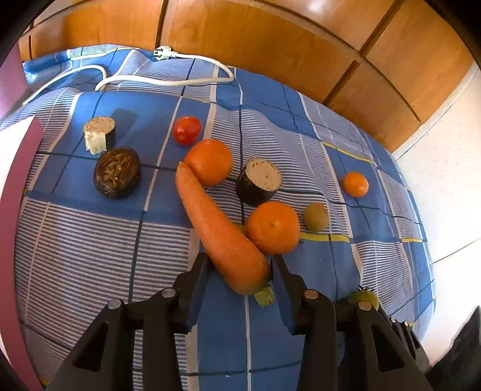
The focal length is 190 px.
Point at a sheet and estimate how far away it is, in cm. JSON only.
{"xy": [90, 240], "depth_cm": 9.8}
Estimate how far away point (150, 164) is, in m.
0.142
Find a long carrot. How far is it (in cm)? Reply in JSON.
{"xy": [216, 223], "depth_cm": 11.2}
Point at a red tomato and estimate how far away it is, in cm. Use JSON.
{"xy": [187, 130], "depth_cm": 14.8}
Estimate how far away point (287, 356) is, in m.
0.102
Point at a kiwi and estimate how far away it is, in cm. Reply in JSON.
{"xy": [315, 217], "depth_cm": 15.4}
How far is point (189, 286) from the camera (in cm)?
8.1
